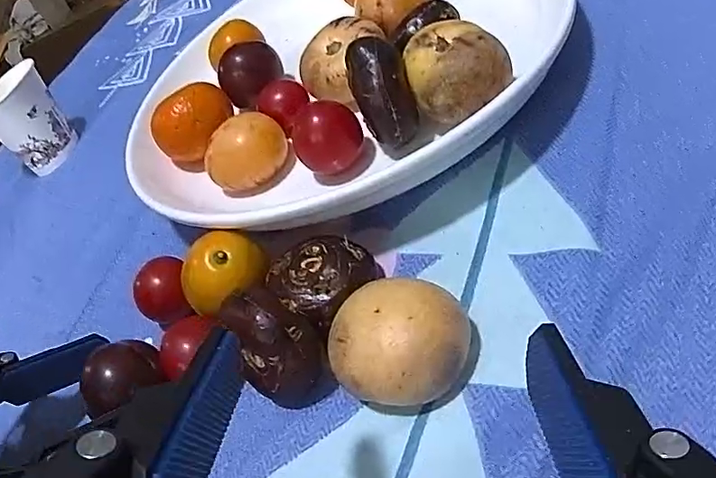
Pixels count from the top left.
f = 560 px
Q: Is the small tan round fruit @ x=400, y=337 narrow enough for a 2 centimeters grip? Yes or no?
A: No
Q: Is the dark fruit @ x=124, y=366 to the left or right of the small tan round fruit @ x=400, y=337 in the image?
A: Left
